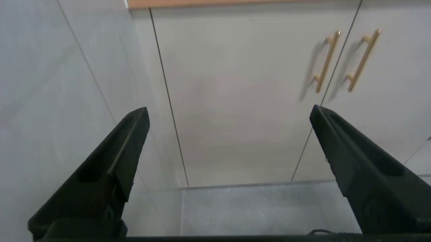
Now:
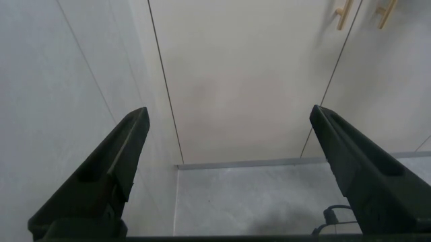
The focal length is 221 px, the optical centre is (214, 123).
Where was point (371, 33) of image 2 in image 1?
[345, 91]
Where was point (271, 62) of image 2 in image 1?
[263, 113]
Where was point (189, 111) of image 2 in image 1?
[194, 148]
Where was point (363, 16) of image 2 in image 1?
[337, 80]
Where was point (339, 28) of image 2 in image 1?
[316, 91]
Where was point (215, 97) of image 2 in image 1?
[217, 138]
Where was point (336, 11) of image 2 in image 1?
[314, 77]
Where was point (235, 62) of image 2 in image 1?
[233, 113]
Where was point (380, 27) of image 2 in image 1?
[352, 88]
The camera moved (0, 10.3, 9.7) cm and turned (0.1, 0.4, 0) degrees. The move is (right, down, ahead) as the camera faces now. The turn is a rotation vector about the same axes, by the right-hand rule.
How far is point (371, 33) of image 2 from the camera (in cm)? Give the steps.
In image 1: (345, 91)
Lens distortion: small
With the camera's turn undone = (345, 91) rotated by (-0.1, -0.4, 0) degrees = (343, 92)
Shift in y = 92 − 33 = 59 px
Pixels from centre = 92 − 123 = -31 px
Depth = (focal length × move down − pixels from centre × move ahead) / shift = (221 × 10.3 − (-31) × 9.7) / 59 = (2276.3 − (-300.7)) / 59 = 2577 / 59 = 43.7 cm
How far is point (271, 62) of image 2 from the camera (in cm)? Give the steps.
In image 1: (263, 113)
Lens distortion: small
With the camera's turn undone = (263, 113) rotated by (-0.1, -0.4, 0) degrees = (261, 113)
Shift in y = 113 − 62 = 51 px
Pixels from centre = 113 − 123 = -10 px
Depth = (focal length × move down − pixels from centre × move ahead) / shift = (221 × 10.3 − (-10) × 9.7) / 51 = (2276.3 − (-97)) / 51 = 2373.3 / 51 = 46.5 cm
